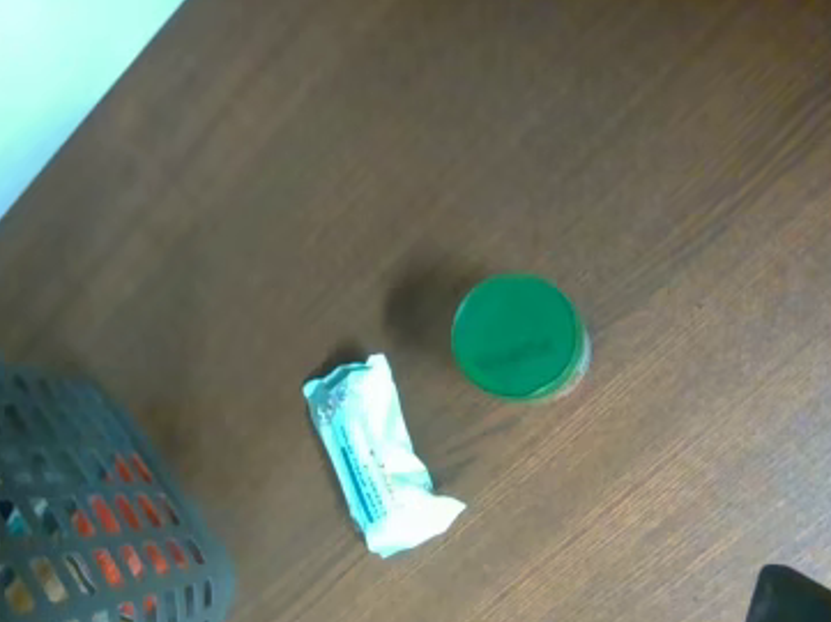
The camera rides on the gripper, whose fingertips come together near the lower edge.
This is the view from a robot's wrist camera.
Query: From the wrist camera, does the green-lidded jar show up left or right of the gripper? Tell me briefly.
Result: For the green-lidded jar, it's right.
